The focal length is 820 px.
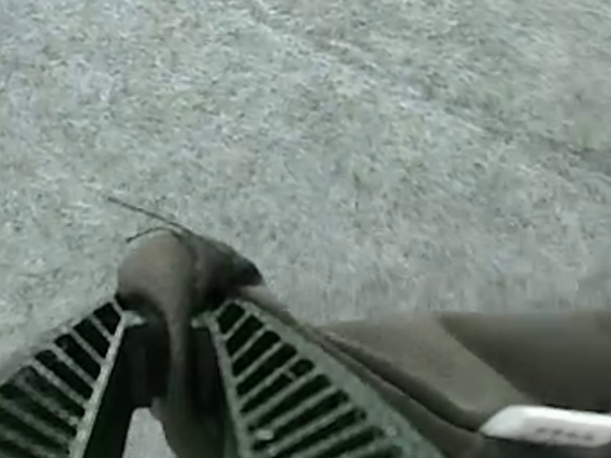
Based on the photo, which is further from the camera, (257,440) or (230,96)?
(230,96)

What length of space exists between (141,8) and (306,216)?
0.308 ft

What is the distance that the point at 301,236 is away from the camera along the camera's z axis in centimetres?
23.9

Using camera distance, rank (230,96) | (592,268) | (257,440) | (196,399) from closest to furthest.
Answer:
(257,440), (196,399), (592,268), (230,96)

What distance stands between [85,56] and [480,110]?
128 mm

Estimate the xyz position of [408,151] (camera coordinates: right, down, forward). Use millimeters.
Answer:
(30, -23, 243)

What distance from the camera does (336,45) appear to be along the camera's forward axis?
25.5 centimetres

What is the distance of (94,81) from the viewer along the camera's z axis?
262 mm

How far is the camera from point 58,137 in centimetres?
25.7

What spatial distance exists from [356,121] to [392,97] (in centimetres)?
1.3

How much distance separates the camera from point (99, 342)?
11.5 centimetres

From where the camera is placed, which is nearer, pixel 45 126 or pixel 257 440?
pixel 257 440

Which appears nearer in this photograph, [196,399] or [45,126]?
[196,399]

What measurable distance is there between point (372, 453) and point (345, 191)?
153 millimetres

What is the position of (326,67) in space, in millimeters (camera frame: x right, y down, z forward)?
(7, -50, 254)

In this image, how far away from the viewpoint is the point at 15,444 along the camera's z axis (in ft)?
0.299

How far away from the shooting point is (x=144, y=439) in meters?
0.227

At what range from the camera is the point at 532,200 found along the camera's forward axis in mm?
235

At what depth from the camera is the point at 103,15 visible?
0.269 m

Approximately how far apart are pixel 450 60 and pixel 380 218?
5.4 cm

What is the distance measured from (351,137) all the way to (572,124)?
0.200 feet

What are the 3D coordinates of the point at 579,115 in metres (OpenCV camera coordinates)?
(0.076, -0.032, 0.240)

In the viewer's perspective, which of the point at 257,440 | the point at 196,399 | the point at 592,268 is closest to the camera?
the point at 257,440
